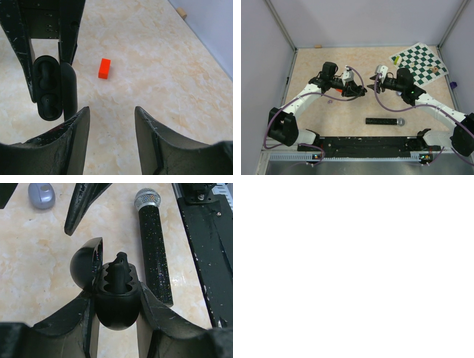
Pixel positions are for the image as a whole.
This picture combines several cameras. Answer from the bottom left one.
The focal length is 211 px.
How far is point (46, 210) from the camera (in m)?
0.41
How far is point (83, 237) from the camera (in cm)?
39.4
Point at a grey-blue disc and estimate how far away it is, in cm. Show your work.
Location: (41, 194)
Opposite edges: (29, 196), (54, 192)
Size in the image = √((54 - 29)² + (196 - 192)²) = 25 px
Real size ≈ 4.8 cm
Distance = focal length · real size / size in the image = 211 · 4.8 / 25 = 40.5 cm
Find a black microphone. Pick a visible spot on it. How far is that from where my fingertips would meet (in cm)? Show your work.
Where the fingertips would meet: at (117, 287), depth ≈ 14.9 cm
Black microphone: at (153, 255), depth ≈ 35.4 cm
Forward = object depth - fingertip depth = 35.4 - 14.9 = 20.5 cm
Right of the fingertips ≈ 6.0 cm
Down from the fingertips ≈ -2.6 cm
Total distance = √(forward² + right² + down²) = √(20.5² + 6.0² + (-2.6)²) = 21.5 cm
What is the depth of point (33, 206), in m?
0.41
